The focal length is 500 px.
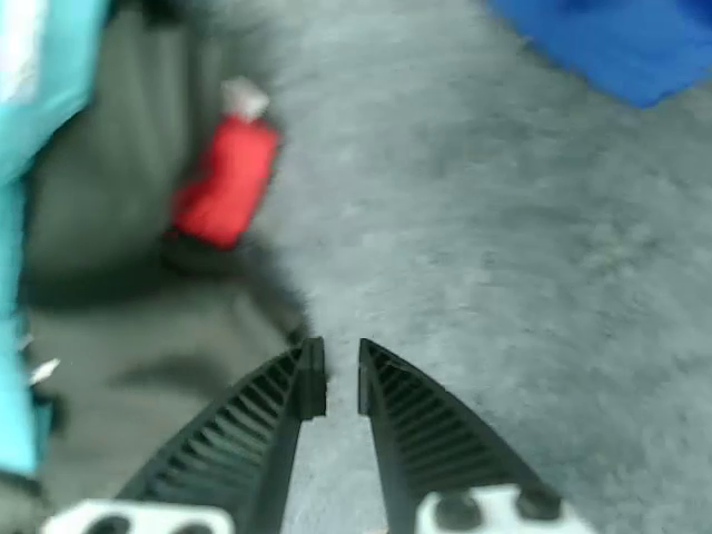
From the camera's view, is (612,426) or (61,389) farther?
(612,426)

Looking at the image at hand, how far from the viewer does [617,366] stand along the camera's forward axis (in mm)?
246

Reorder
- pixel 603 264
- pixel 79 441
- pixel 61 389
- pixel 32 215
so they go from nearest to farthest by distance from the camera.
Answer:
pixel 32 215 → pixel 61 389 → pixel 79 441 → pixel 603 264

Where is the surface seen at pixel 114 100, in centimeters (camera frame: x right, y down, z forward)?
(-8.9, -6.2, 18.7)

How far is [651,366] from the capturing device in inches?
9.66

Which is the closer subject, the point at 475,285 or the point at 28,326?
the point at 28,326

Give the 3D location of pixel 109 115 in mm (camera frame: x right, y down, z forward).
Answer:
(-90, -57, 186)

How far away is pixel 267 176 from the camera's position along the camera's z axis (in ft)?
0.818

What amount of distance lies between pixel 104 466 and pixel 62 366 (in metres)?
0.075

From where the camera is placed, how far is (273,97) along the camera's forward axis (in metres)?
0.246

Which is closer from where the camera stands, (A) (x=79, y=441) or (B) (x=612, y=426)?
(A) (x=79, y=441)

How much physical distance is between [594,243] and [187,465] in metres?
0.217

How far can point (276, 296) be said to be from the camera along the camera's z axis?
0.251 metres

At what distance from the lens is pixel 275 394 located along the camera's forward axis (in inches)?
4.28

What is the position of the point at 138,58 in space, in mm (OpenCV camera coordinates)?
(-81, -79, 189)

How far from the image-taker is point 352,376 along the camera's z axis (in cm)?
25.6

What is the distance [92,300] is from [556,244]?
205mm

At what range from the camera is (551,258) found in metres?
0.244

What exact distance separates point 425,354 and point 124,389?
0.452 feet

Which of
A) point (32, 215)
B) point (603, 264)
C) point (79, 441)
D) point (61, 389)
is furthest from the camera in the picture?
point (603, 264)

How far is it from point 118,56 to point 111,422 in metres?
0.146

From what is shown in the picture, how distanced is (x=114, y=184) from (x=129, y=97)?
0.110 feet

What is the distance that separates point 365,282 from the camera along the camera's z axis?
251 millimetres
